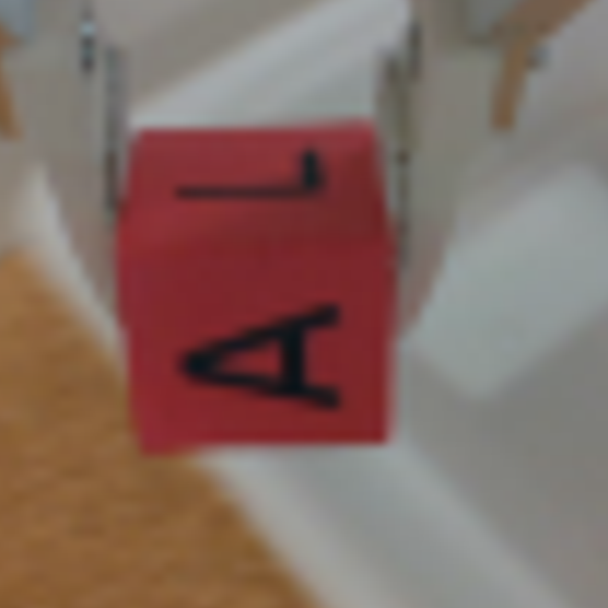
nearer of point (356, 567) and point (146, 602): point (356, 567)
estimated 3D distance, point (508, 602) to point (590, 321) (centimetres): 9.9
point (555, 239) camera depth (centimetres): 40.4
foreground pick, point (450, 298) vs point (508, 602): point (508, 602)
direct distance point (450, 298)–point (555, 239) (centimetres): 4.3
